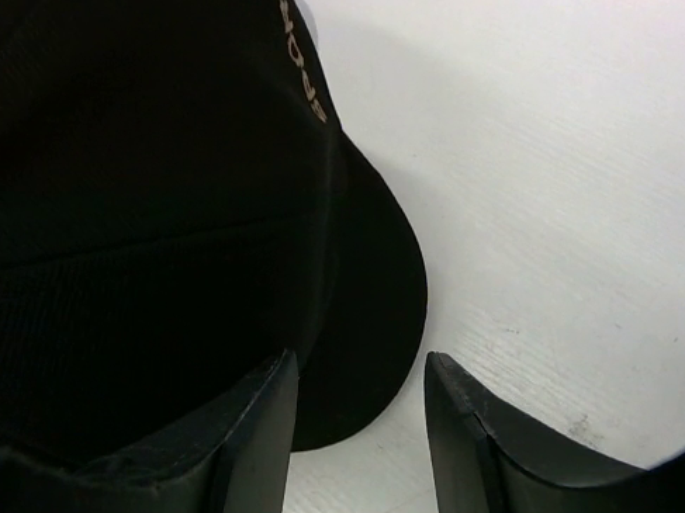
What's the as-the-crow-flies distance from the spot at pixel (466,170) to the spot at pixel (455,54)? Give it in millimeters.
80 mm
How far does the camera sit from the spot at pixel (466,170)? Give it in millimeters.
322 mm
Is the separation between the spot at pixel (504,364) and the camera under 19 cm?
No
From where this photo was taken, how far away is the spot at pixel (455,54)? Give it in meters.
0.347 m
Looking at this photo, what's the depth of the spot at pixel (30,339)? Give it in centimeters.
11.6 cm
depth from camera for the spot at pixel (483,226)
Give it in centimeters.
30.9 cm
